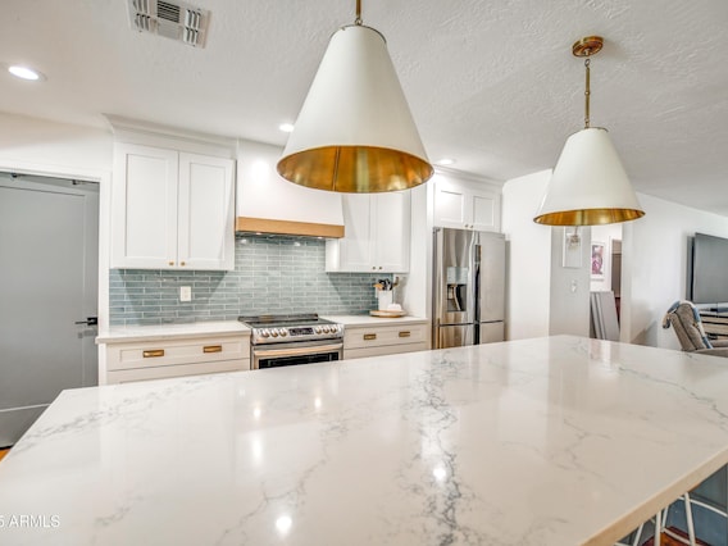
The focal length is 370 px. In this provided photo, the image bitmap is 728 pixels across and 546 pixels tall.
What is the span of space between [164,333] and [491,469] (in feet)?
7.76

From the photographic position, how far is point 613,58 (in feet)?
5.57

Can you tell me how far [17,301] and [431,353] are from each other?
2.95 m

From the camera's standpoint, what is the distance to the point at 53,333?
2.81m

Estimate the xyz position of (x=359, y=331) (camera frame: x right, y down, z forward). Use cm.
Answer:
(-3, 48, 304)

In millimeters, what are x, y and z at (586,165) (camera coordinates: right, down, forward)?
(857, -412, 1375)

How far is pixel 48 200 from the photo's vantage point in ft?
9.11

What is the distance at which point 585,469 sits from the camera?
70 cm

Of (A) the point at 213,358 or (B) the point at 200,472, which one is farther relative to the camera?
(A) the point at 213,358

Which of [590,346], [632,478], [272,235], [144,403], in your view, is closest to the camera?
[632,478]

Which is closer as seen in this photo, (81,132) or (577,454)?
(577,454)

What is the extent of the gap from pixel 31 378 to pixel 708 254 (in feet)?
26.2

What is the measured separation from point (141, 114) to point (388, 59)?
231cm

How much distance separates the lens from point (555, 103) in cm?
216

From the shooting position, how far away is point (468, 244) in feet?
11.5

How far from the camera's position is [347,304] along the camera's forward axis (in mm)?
3647

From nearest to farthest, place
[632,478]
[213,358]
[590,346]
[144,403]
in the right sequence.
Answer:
1. [632,478]
2. [144,403]
3. [590,346]
4. [213,358]

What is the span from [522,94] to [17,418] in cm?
402

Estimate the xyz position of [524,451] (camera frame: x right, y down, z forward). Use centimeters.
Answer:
(35, 38, 77)

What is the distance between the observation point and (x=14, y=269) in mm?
2706

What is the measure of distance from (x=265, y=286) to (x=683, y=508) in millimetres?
3005

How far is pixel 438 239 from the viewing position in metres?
3.42

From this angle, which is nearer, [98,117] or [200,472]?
[200,472]
